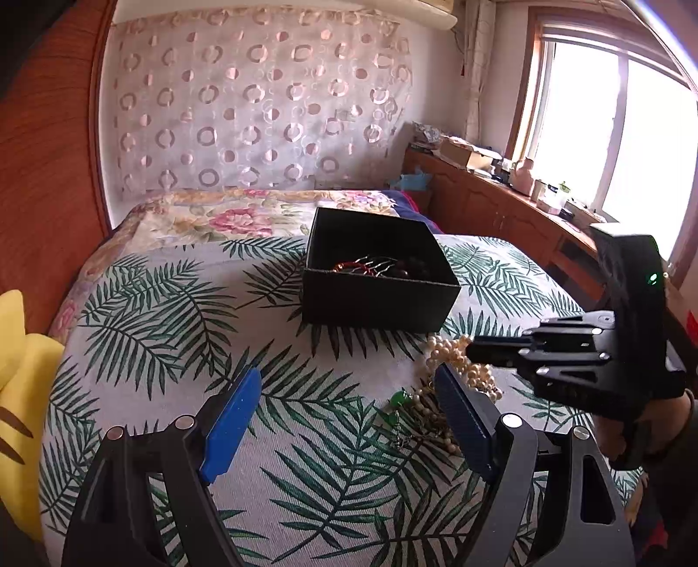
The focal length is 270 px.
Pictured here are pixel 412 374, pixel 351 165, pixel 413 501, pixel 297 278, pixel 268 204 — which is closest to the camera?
pixel 413 501

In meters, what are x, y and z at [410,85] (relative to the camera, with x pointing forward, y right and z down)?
(1.621, 0.497, -1.704)

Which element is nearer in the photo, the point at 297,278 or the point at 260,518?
the point at 260,518

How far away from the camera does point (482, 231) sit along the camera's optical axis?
1.469 m

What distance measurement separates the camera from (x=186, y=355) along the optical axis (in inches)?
7.17

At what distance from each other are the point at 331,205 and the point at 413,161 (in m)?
1.172

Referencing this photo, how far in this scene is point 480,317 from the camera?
0.884 feet

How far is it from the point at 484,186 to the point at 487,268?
4.425 ft

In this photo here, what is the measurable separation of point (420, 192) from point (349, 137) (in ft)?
2.307

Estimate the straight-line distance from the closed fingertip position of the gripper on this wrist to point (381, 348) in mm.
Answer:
95

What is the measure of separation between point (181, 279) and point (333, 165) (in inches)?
77.08

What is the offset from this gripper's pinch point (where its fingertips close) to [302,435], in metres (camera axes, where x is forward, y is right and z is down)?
(0.023, -0.029, 0.054)

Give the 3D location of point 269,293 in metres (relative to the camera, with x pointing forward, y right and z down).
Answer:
(0.255, -0.077, -0.003)

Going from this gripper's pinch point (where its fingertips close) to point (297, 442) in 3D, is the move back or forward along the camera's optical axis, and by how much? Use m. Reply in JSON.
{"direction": "forward", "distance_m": 0.019}

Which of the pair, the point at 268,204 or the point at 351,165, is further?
the point at 351,165

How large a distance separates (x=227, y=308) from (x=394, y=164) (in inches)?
87.02

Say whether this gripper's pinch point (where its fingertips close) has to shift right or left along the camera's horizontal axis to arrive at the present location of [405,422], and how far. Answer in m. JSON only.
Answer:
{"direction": "right", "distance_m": 0.040}

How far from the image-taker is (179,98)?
1.177m

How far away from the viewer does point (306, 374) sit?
0.191m

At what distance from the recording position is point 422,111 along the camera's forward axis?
1811 millimetres

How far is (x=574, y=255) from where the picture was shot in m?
0.925

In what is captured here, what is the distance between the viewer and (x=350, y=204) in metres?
1.274

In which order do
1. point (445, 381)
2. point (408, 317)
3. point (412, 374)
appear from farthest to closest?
point (408, 317) > point (412, 374) > point (445, 381)

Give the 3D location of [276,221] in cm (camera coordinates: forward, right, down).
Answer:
(102.8, -28.9, -30.3)

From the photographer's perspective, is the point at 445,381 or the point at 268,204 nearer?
the point at 445,381

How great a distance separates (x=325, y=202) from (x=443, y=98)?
164.2 centimetres

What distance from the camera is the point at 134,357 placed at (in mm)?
167
